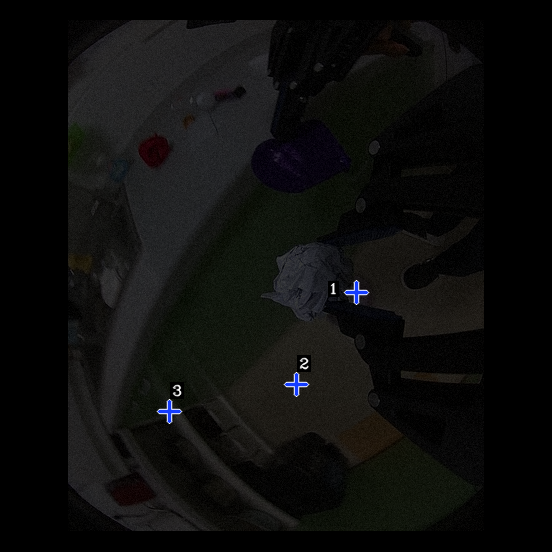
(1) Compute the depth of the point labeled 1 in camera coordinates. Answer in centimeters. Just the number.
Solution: 83.2
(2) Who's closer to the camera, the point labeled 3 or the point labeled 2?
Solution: point labeled 3
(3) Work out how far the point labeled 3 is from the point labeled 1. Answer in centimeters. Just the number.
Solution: 101.9
